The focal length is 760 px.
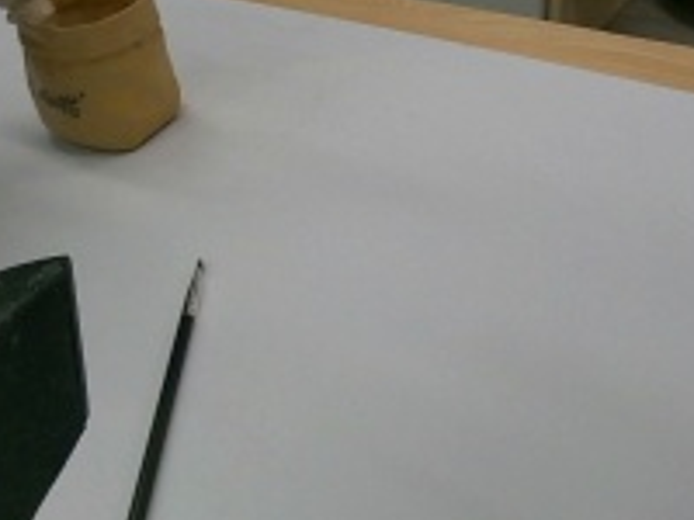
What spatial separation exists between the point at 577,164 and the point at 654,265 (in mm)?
79

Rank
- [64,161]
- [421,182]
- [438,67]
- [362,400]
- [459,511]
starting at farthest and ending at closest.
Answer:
[438,67], [64,161], [421,182], [362,400], [459,511]

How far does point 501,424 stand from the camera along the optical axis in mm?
261

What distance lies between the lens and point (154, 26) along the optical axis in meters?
0.403

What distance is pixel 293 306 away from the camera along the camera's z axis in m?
0.316

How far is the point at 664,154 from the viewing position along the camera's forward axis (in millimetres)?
372

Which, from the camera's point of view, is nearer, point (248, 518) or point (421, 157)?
point (248, 518)

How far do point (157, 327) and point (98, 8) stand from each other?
0.210 meters

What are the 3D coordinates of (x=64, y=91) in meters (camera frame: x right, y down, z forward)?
(-0.150, -0.089, 0.398)

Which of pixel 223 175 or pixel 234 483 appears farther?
pixel 223 175

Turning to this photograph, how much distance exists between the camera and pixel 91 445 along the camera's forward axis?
0.272 metres

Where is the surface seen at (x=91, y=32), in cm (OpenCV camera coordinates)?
(-12.9, -11.5, 37.8)

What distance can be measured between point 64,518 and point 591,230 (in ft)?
0.785

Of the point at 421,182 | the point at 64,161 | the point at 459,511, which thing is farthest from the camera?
the point at 64,161

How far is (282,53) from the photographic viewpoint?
0.502 m

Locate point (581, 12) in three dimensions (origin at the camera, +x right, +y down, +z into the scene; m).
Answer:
(0.514, -0.545, 1.631)

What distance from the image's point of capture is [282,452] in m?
0.261

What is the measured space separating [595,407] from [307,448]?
10.1 cm

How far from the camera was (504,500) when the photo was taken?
24.0cm

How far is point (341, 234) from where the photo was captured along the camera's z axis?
349 millimetres

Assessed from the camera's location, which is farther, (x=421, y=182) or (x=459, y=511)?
(x=421, y=182)

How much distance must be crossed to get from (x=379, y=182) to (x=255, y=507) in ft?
0.602

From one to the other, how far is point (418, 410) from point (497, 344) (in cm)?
4.3
